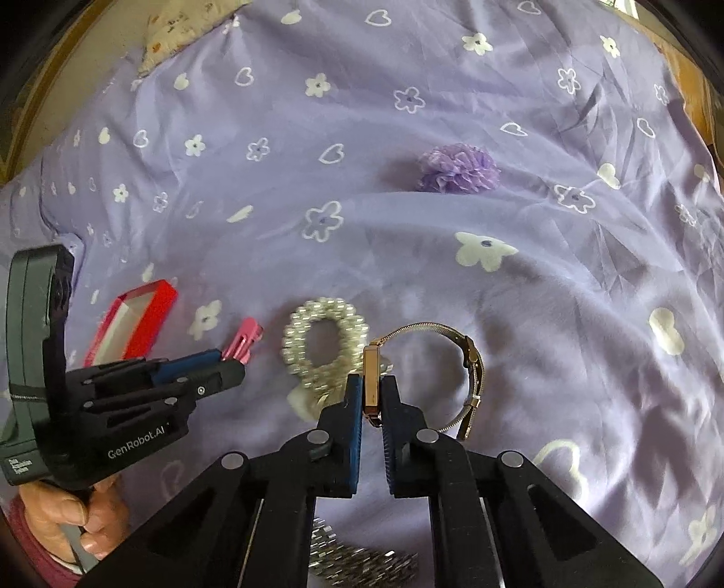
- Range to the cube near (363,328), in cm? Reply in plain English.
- The camera can't see the cube from here.
- Check whether the camera can see a watch.
- Yes.
- Locate a purple bedsheet and estimate the distance from the camera (cm).
- (497,317), 14.6 cm
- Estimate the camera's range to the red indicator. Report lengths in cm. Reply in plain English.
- I'd need a view that shows the red indicator, and this one doesn't.
